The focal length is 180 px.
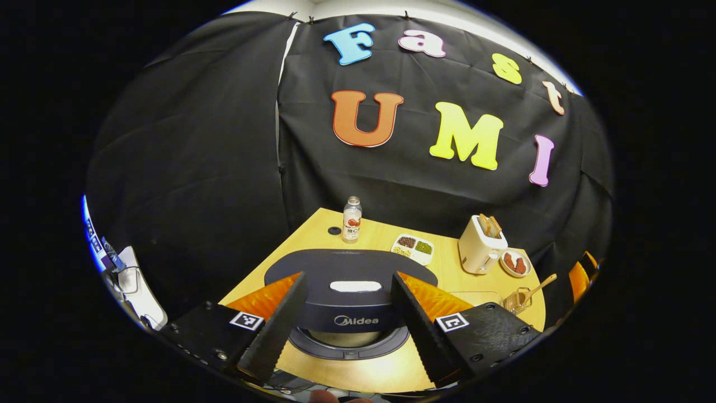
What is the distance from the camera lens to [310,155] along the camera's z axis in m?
0.790

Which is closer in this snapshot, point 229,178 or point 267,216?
point 229,178

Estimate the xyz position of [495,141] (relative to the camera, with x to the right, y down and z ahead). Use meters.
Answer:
(0.624, -0.313, 0.574)

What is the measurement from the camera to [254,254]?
0.843 metres

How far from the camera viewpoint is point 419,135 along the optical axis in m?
0.663

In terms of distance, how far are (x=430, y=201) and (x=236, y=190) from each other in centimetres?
88.1

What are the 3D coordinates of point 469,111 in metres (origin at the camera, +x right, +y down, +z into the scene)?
(0.493, -0.455, 0.566)

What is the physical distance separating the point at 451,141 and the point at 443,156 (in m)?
0.087

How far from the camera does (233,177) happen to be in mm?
649

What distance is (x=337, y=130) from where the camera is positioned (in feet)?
2.415

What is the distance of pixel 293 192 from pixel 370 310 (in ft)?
2.966

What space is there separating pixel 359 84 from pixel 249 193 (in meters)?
0.770

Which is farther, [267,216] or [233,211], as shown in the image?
[267,216]

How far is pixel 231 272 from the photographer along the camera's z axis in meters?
0.724

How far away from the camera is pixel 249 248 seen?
31.93 inches

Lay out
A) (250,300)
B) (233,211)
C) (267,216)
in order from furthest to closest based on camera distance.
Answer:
1. (267,216)
2. (233,211)
3. (250,300)

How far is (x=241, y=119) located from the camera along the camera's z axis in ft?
1.897

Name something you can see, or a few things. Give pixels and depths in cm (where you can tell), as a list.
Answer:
- white toaster (480, 246): 43.9 cm
- wooden table (313, 223): 69.9 cm
- small bottle (352, 219): 56.5 cm
- plate (516, 262)
- dark rice cooker (347, 344)
- chopstick holder (517, 301)
